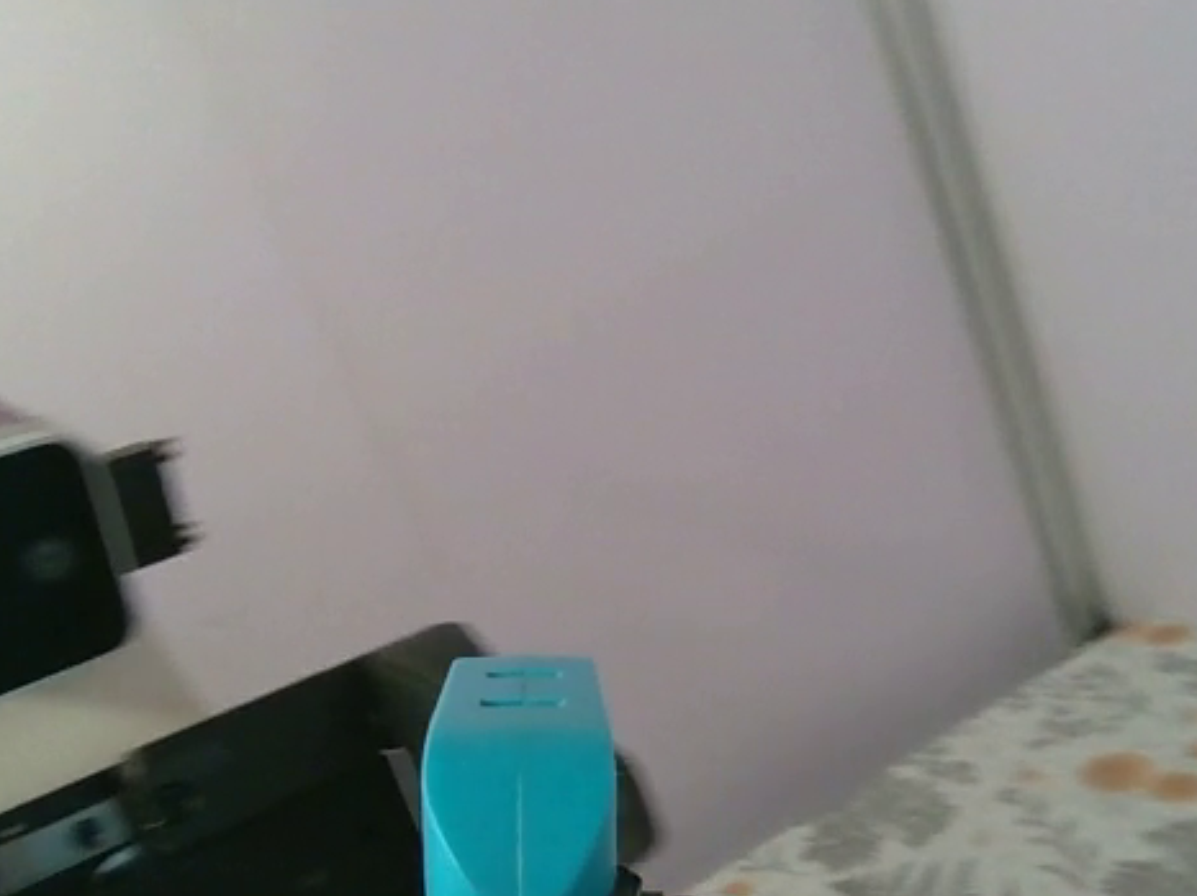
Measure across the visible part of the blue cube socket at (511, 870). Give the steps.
True size ≈ 1.5 cm
Edge pixels: (425, 870), (615, 870)
Apparent size = 615 - 425 = 190 px
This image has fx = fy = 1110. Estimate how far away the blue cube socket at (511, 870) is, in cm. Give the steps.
Distance from the camera = focal length * true size / apparent size = 1110 * 1.5 / 190 = 8.8 cm
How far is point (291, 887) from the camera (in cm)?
21.1
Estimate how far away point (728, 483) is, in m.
0.775
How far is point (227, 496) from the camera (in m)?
0.683
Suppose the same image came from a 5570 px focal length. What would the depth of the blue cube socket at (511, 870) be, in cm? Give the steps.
Distance from the camera = focal length * true size / apparent size = 5570 * 1.5 / 190 = 44.0 cm
